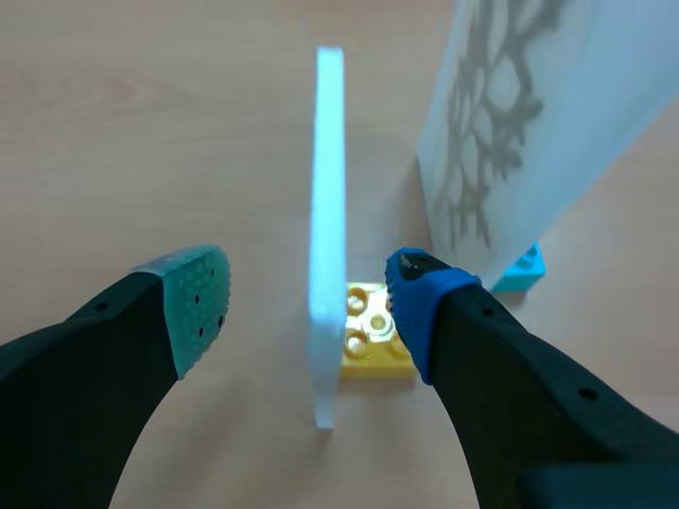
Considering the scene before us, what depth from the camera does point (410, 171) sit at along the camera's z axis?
222mm

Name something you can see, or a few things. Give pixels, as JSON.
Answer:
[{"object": "upright leaf card", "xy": [328, 192]}]

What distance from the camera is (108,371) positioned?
0.09m

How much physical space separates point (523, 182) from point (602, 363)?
0.12 metres

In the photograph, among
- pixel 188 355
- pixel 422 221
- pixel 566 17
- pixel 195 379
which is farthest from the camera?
pixel 422 221

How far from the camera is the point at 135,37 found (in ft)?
0.86

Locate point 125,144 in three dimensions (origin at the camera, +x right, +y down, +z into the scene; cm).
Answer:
(-11.9, -5.8, 22.3)

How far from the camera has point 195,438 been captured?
158 millimetres

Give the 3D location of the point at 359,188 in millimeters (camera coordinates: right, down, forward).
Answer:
(7, -33, 215)

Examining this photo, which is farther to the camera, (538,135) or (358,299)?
(358,299)

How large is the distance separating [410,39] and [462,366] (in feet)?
0.78

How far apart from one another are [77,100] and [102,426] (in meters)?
0.22

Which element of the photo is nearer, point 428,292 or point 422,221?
point 428,292

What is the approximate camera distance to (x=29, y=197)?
0.21m

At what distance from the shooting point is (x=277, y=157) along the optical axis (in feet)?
0.73

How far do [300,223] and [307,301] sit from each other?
0.04 metres

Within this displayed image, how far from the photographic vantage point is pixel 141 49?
0.850 feet

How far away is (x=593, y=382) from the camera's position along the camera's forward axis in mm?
77
